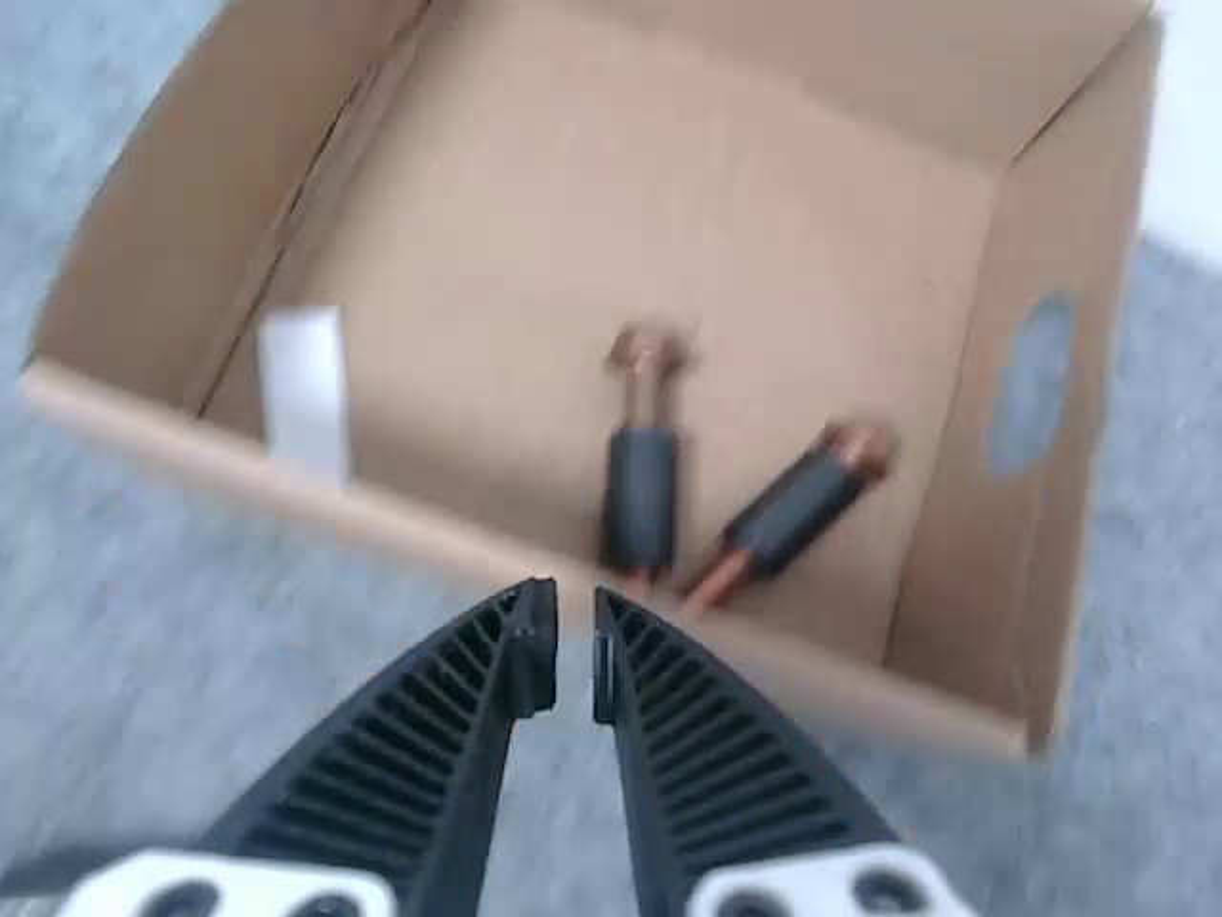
Does dragging the cardboard box at 850,190 leftward take it away from the middle of the image?
a: yes
b: no
b

Would the part of the cardboard box at 850,190 be in the half of this photo touching the neighbouring image if the neighbour went on the left?
a: yes
b: no
b

